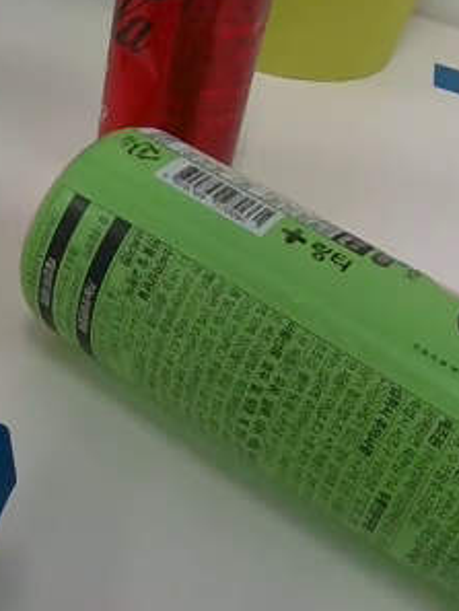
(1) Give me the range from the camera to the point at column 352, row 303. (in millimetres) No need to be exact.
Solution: 184
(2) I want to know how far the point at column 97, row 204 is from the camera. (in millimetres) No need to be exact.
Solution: 203
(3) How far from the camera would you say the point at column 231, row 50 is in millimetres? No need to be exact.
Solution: 265
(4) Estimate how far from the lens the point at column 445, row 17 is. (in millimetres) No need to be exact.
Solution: 544
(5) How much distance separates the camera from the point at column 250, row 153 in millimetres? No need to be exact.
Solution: 349
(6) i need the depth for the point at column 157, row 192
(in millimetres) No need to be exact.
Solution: 202
